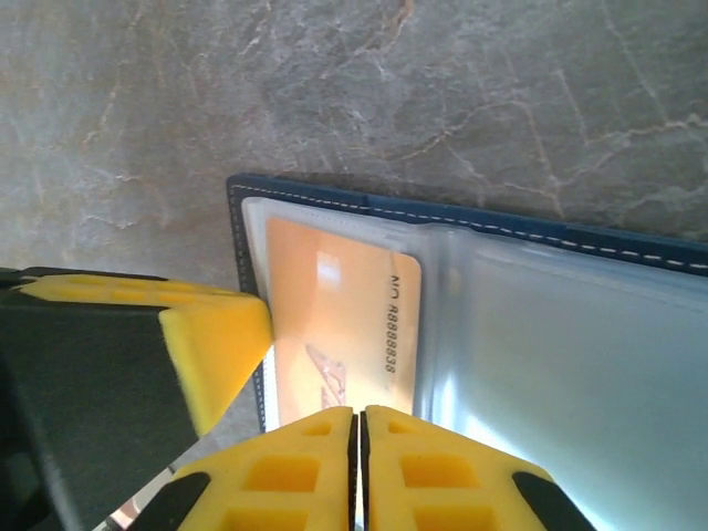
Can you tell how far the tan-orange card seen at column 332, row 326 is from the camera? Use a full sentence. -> Seen from the camera, the tan-orange card seen at column 332, row 326 lies at a depth of 4.6 inches.
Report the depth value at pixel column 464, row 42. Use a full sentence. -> Looking through the camera, pixel column 464, row 42 is about 3.2 inches away.
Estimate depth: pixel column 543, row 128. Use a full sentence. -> Looking through the camera, pixel column 543, row 128 is about 3.0 inches away.
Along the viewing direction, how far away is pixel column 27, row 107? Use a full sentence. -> The estimated depth of pixel column 27, row 107 from the camera is 9.5 inches.
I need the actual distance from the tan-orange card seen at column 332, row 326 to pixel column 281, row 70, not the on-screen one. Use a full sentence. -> The distance separating the tan-orange card seen at column 332, row 326 and pixel column 281, row 70 is roughly 2.7 inches.
